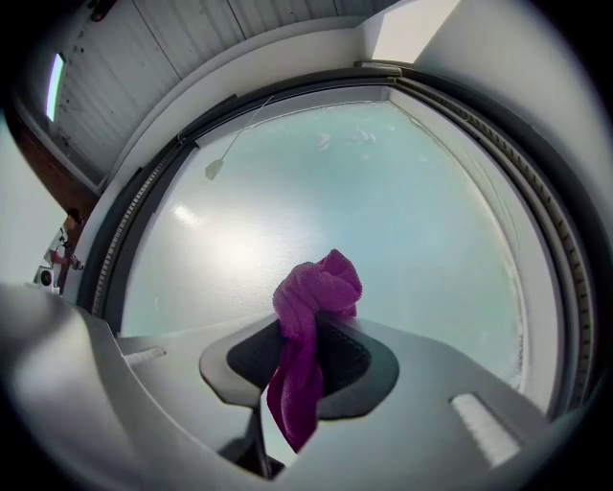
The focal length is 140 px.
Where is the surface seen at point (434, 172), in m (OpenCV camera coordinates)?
(0.196, -0.105, 0.169)

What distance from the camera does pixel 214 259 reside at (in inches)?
8.01

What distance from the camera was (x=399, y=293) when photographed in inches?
4.93

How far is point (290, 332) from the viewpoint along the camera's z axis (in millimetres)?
85

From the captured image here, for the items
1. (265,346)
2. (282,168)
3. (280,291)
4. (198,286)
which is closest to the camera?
(265,346)

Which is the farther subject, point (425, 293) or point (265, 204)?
point (265, 204)

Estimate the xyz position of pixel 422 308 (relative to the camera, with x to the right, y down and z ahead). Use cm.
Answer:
(11.4, 6.6, 11.3)

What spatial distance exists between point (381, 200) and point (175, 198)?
0.515 m

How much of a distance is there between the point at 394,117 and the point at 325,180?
29.0cm

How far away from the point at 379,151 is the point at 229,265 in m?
0.302

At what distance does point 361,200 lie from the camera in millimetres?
179

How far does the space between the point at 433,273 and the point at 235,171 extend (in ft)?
1.301

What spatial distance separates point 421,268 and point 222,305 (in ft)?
0.799

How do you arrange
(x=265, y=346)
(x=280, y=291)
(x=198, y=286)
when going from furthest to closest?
1. (x=198, y=286)
2. (x=280, y=291)
3. (x=265, y=346)

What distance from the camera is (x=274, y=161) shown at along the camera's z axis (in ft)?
0.883

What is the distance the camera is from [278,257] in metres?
0.175

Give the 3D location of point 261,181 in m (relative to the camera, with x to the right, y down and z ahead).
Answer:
(-0.082, -0.108, 0.249)

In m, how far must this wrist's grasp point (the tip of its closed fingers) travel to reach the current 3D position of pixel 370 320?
0.074

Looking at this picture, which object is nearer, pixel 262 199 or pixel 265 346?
pixel 265 346

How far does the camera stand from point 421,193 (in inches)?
6.33

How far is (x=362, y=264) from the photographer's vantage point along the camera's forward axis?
14.7cm

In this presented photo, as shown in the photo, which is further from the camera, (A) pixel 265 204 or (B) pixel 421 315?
(A) pixel 265 204

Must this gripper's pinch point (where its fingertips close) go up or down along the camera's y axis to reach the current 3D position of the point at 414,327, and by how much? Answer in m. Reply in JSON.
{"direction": "down", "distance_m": 0.030}

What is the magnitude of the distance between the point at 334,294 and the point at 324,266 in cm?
2.1

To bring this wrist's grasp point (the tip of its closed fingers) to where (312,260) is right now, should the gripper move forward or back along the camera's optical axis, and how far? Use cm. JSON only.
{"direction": "forward", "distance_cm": 5.7}

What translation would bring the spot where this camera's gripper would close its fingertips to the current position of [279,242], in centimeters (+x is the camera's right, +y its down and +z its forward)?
(-2.8, -5.1, 7.8)

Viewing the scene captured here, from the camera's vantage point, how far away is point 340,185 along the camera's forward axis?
0.649 feet
